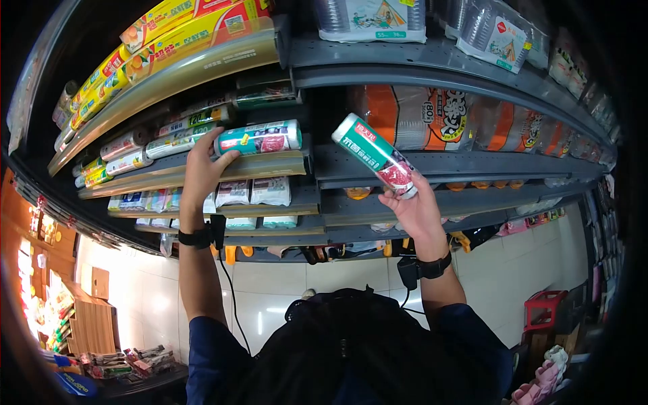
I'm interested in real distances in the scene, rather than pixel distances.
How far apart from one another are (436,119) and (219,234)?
51.7 cm

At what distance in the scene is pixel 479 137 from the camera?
42.2 cm

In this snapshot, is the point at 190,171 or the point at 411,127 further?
the point at 411,127

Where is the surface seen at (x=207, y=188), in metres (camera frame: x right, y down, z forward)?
(-0.189, -0.009, 0.334)

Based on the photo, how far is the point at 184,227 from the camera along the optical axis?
0.309 m

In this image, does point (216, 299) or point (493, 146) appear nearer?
point (216, 299)

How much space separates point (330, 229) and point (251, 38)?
90.0 cm

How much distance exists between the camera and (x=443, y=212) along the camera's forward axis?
0.864 meters

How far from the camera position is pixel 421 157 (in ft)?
1.528

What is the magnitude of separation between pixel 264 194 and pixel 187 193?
0.296 meters

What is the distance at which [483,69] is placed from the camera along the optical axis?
0.203m

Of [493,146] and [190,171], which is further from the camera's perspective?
[493,146]

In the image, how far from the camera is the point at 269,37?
0.168 meters

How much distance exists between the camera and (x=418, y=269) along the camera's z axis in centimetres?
34.2

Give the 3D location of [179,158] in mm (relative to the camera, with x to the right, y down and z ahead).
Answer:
(-343, -89, 444)

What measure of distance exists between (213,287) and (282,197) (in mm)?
330

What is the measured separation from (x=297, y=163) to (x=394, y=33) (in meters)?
0.281

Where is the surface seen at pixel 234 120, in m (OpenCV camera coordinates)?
(-0.194, -0.175, 0.454)

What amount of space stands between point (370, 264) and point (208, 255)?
1.187m

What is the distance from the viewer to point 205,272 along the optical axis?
1.079 ft

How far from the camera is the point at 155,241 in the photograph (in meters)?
1.247
